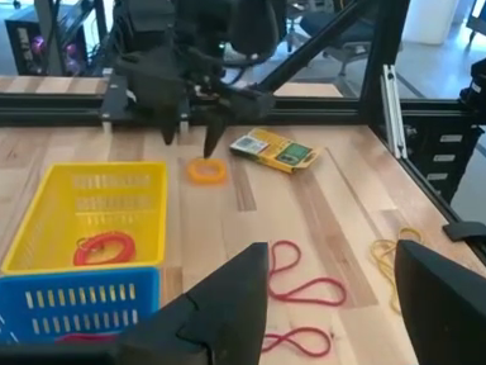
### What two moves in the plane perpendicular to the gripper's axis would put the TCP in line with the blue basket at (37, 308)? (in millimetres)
206 millimetres left and 131 millimetres down.

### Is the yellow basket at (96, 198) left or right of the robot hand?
Left.

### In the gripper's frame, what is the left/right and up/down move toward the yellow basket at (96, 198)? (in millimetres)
226 millimetres left and 102 millimetres down.

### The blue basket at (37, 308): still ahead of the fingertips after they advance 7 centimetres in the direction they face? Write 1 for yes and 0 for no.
1

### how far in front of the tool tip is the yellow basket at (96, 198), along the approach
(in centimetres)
30.4 centimetres.

